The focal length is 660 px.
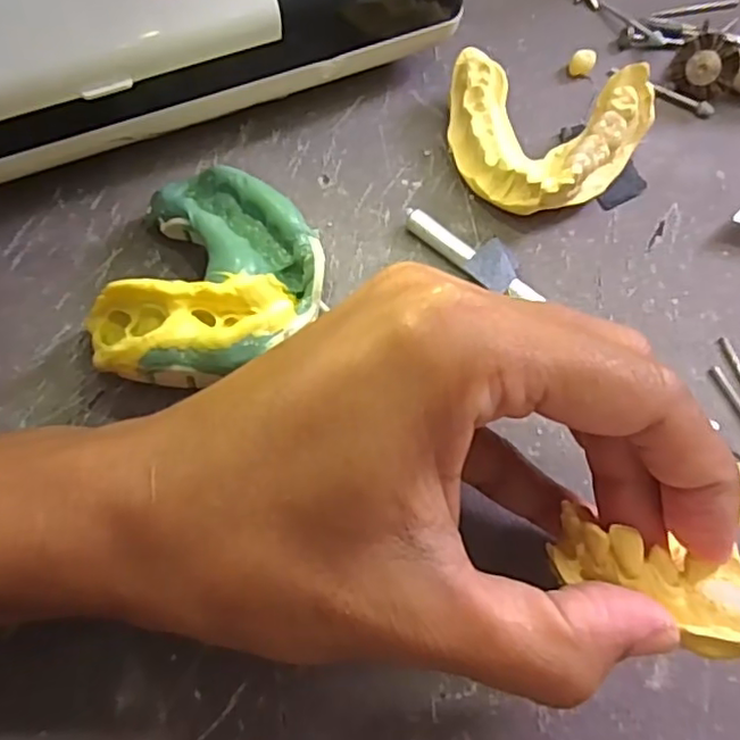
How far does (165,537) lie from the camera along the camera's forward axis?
0.413 feet

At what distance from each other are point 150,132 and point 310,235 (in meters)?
0.070

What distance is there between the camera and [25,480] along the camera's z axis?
0.423ft

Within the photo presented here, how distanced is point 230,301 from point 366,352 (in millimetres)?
69

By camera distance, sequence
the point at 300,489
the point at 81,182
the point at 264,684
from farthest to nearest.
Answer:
the point at 81,182 → the point at 264,684 → the point at 300,489

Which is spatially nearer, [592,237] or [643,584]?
[643,584]

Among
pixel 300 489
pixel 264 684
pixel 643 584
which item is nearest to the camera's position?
pixel 300 489

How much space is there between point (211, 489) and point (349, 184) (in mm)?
142

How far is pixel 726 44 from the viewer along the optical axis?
0.252m

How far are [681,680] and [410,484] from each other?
0.114 meters

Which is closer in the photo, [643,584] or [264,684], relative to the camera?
[643,584]

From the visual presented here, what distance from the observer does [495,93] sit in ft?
0.778

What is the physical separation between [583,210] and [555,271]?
0.098 feet

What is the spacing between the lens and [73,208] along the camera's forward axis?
8.45 inches

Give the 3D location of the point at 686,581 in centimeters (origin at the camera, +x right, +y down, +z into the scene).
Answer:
(6.7, 4.4, 14.8)

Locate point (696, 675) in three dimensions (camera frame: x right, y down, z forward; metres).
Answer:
(0.086, 0.081, 0.186)

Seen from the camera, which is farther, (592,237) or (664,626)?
(592,237)

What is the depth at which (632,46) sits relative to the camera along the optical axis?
276 mm

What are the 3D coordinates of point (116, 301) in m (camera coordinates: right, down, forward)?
(-0.072, -0.020, 0.180)

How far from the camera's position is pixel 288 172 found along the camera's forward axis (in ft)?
0.759

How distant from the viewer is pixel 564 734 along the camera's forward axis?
0.577 feet

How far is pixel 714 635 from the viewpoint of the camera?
5.43 inches

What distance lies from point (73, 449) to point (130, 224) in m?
0.105
